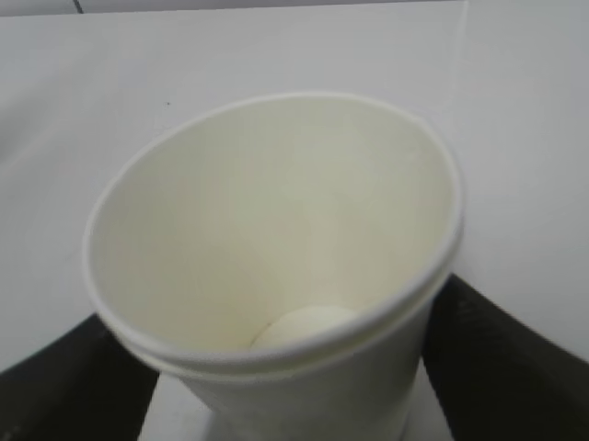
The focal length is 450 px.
The point at (128,53) — depth, in centimeters? Answer in a sentence.
Answer: The point at (128,53) sits 39.2 centimeters from the camera.
need distance the point at (430,35) to the point at (164,73)
Use centimeters. Reply in plain English.
Answer: Straight-line distance, the point at (430,35) to the point at (164,73): 19.9 centimeters.
how far is the point at (128,53) from the point at (97,59) in real life
Use centimeters. Answer in a sentence.
Answer: The distance separating the point at (97,59) and the point at (128,53) is roughly 2.8 centimeters.
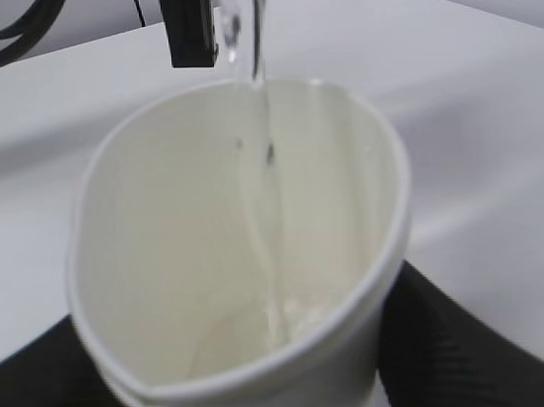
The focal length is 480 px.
The point at (290,165) — depth, in centimeters? Answer in a sentence.
Answer: The point at (290,165) sits 13.4 centimeters from the camera.
need distance the point at (472,228) to the point at (62,88)
Use centimeters. Reply in plain English.
Answer: Straight-line distance, the point at (472,228) to the point at (62,88): 48.0 centimeters.
how far is the point at (84,315) from the point at (437,386) in real life
Use centimeters. Answer in a sentence.
Answer: The distance separating the point at (437,386) and the point at (84,315) is roughly 6.2 centimeters.
